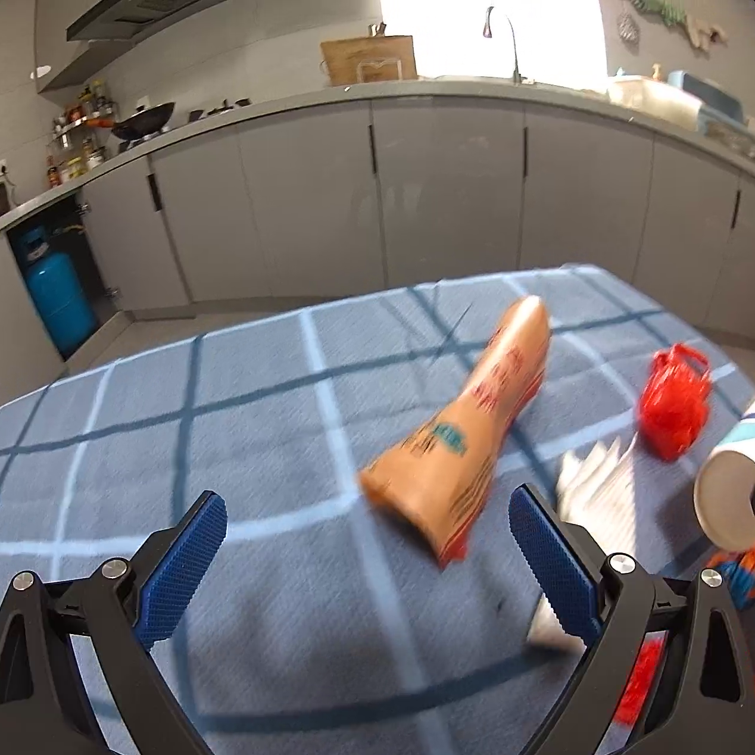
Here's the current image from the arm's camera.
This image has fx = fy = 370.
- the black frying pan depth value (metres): 1.022
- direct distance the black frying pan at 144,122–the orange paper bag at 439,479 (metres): 1.730
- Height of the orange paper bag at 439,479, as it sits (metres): 0.056
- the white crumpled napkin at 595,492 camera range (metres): 0.145
